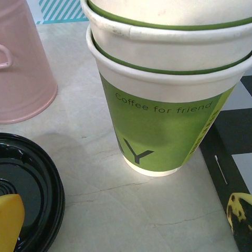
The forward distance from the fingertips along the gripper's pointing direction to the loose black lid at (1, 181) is 4.4 cm.
